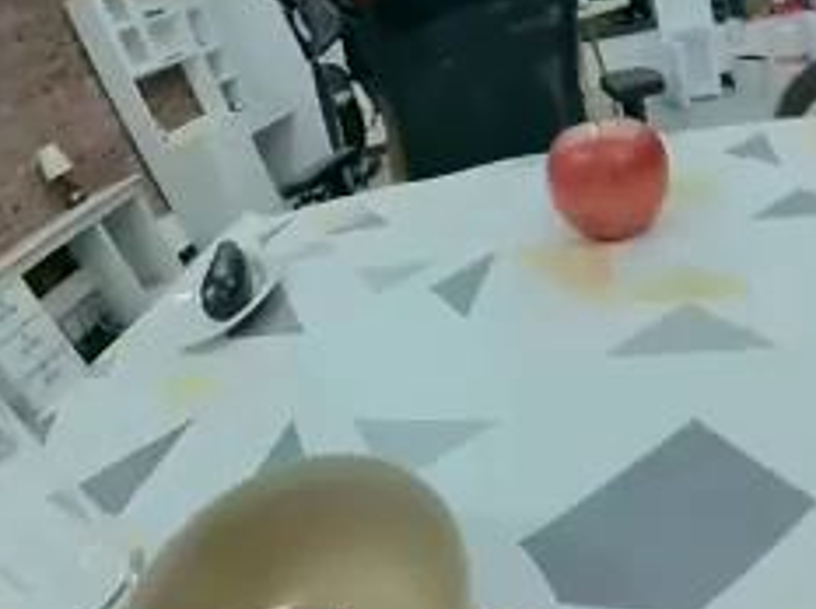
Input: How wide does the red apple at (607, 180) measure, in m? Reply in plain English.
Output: The physical width of the red apple at (607, 180) comes out to 0.074 metres.
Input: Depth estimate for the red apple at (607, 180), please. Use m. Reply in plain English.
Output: Measured from the camera, the red apple at (607, 180) is 0.300 metres away.
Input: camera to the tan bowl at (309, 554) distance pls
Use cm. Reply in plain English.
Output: Looking through the camera, the tan bowl at (309, 554) is about 17.8 centimetres away.
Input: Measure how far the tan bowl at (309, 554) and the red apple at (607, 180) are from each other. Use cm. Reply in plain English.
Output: Measured in 3D, the distance from the tan bowl at (309, 554) to the red apple at (607, 180) is 26.3 centimetres.
